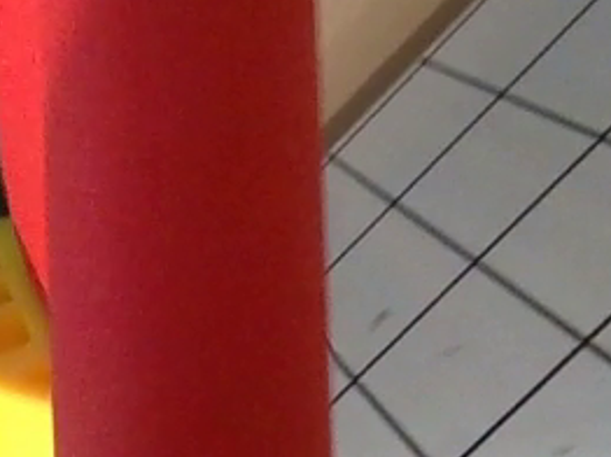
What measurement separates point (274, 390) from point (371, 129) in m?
0.68

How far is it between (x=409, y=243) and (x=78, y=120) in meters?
0.57

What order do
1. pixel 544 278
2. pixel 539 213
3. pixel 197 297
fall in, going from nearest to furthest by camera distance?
1. pixel 197 297
2. pixel 544 278
3. pixel 539 213

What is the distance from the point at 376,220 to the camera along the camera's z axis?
649 mm

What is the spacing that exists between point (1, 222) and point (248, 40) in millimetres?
154

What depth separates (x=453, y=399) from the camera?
1.668 ft

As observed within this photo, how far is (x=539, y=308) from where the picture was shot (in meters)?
0.51

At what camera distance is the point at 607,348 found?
473mm

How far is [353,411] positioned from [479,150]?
0.643 feet

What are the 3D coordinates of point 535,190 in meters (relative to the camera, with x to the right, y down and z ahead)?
(0.134, -0.021, 0.574)

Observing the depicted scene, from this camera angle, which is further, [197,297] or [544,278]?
[544,278]

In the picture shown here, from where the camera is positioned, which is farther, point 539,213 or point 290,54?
point 539,213

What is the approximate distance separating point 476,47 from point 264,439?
678 millimetres

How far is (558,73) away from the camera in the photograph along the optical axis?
0.63 metres

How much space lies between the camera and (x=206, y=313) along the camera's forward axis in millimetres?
49

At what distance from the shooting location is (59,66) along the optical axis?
5.2cm

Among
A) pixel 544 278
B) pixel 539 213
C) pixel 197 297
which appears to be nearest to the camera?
pixel 197 297

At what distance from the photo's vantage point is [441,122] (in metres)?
0.68

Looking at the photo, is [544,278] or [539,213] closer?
[544,278]

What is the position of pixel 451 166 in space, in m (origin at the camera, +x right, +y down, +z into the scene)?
(0.094, -0.039, 0.636)

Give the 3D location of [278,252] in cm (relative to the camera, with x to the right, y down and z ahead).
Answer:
(-0.2, 0.1, 5.2)

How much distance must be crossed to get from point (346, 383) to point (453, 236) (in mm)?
113

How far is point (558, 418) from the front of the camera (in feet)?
1.52
